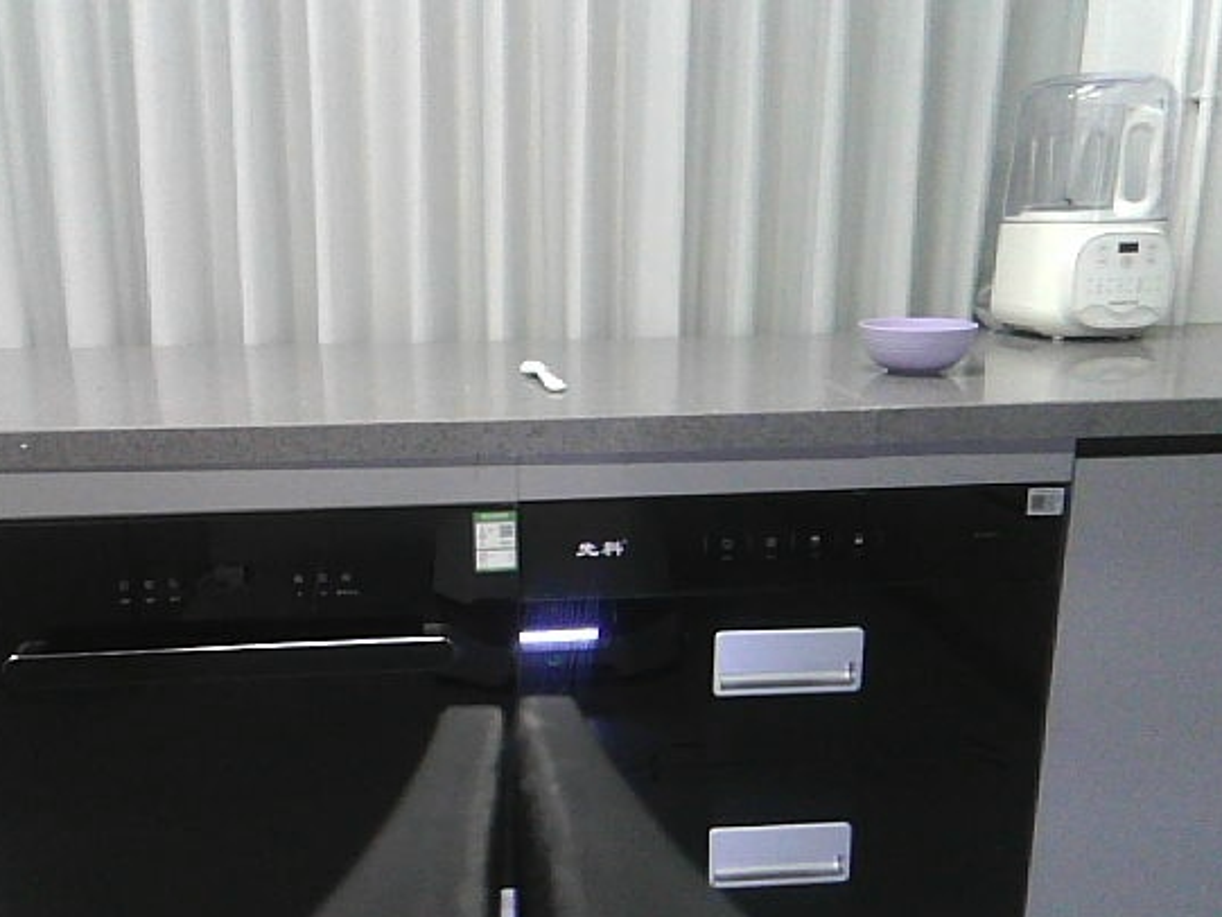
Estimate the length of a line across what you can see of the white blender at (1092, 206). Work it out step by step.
Actual span ~ 21.4 cm
Edge pixels: (1006, 206), (1166, 206)
Apparent span = 1166 - 1006 = 160 px
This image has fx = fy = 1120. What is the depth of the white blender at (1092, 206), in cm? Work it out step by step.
Distance from the camera = focal length * actual span / apparent span = 1120 * 21.4 / 160 = 149.8 cm
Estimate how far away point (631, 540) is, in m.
1.17
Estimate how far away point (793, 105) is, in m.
1.68
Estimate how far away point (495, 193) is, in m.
1.67
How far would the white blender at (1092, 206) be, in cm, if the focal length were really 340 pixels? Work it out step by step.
Distance from the camera = focal length * actual span / apparent span = 340 * 21.4 / 160 = 45.5 cm
